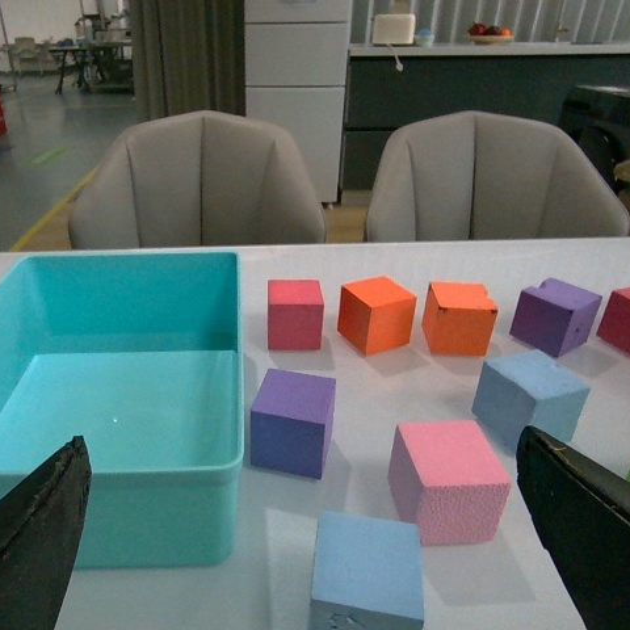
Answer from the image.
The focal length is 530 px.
How much approach distance remains between the fingertips and the steel-blue cube at [530, 398], in cm? A rough figure will do.

25

Measure the gap from the fingertips to the periwinkle cube at [366, 576]. Measure in cm. A rough figure will do.

22

how far left or right do the fingers have to go to be in line with the steel-blue cube at [530, 398]
Measure in cm. A rough figure will do. Positive means left.

-22

